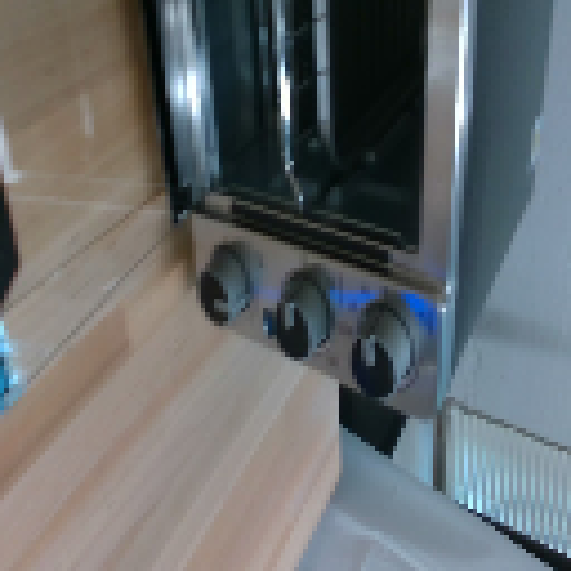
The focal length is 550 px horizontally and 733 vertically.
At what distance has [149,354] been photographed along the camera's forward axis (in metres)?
0.421

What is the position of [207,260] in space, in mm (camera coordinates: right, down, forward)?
(-59, -13, 411)

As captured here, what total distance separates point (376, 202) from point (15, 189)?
0.219m

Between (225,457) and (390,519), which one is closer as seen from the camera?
(225,457)

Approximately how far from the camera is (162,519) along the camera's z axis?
0.463 metres

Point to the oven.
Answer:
[314,136]

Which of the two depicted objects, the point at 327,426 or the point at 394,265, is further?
the point at 327,426

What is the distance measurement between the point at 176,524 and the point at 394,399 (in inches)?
8.95

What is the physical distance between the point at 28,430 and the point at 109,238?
10.3cm

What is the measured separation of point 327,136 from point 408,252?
10.7cm

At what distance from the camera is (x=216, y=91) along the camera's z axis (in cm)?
40.0

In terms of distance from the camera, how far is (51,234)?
0.336m

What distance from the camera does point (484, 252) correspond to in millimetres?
377

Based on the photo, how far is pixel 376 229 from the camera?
1.137ft

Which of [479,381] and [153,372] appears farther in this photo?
[479,381]

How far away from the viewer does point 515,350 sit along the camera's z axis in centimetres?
112.3

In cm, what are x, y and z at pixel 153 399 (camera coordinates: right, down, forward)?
(-10.3, 6.8, 43.2)

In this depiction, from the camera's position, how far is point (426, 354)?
0.333m
